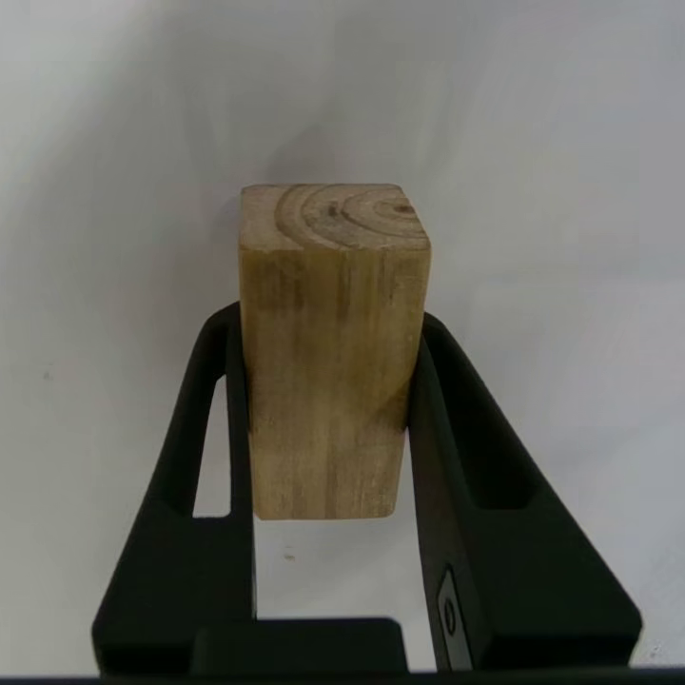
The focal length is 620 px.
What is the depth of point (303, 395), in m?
0.105
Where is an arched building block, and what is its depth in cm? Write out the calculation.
Pixel: (331, 352)
Endpoints: (244, 352), (418, 352)
Size in pixels = 418 − 244 = 174 px
Real size ≈ 2.9 cm
Depth = focal length × real size / size in pixels = 620 × 2.9 / 174 = 10.3 cm
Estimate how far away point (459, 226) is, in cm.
13.0
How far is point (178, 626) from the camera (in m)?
0.063
